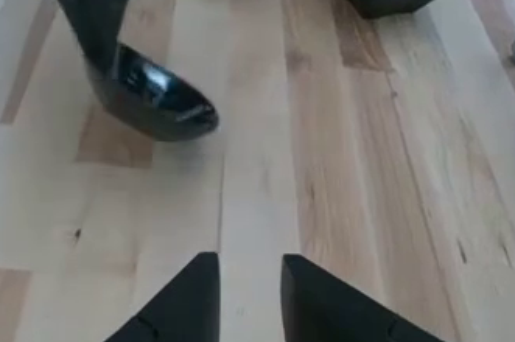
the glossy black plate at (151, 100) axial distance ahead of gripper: 188 mm
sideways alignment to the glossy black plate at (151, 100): left: 40 mm
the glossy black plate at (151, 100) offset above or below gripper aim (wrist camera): up: 3 mm
